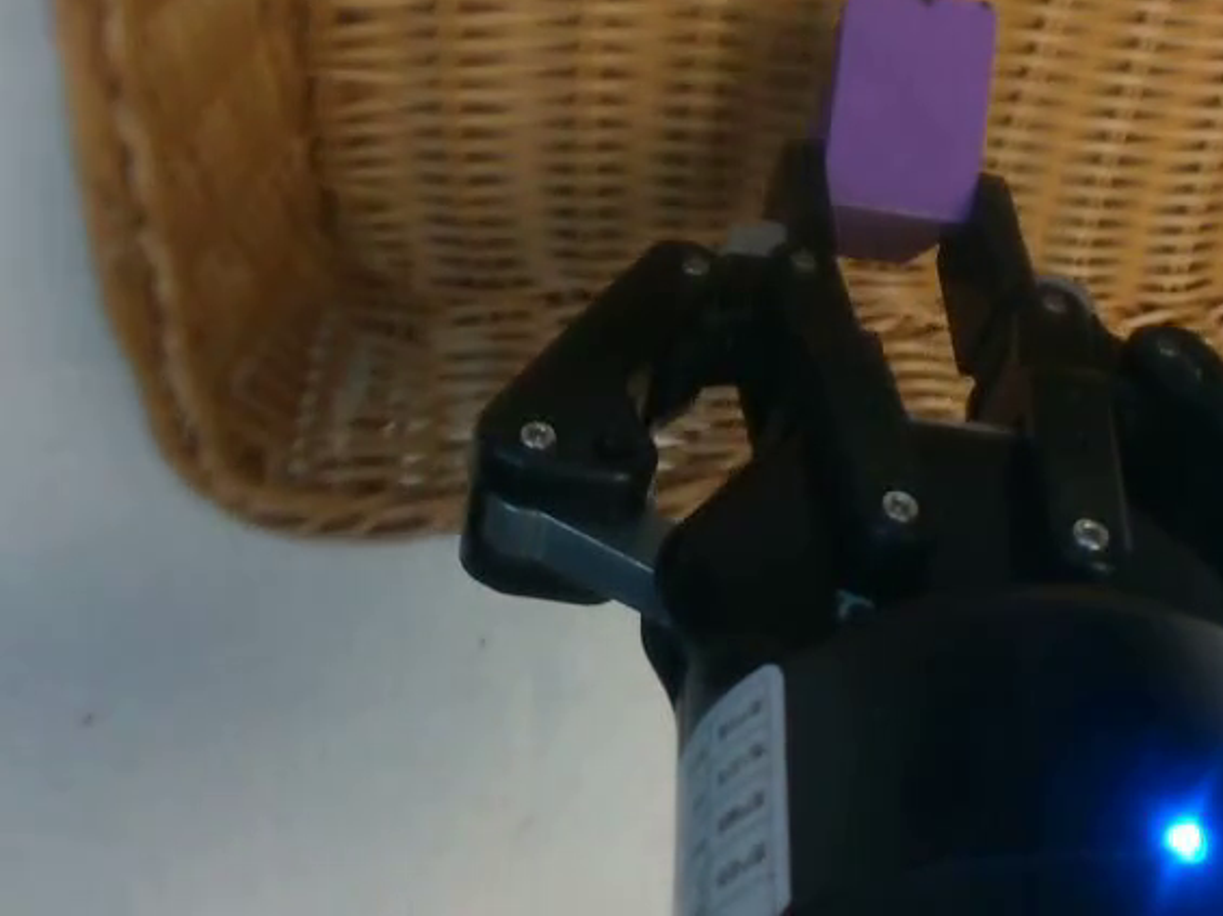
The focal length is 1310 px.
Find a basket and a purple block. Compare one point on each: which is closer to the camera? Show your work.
Basket: pixel (544, 115), depth ≈ 27.6 cm
Purple block: pixel (910, 120), depth ≈ 21.9 cm
Comparison: 21.9 < 27.6
Closer: purple block
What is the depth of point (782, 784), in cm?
11.0
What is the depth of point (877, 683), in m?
0.114
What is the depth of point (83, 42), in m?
0.202
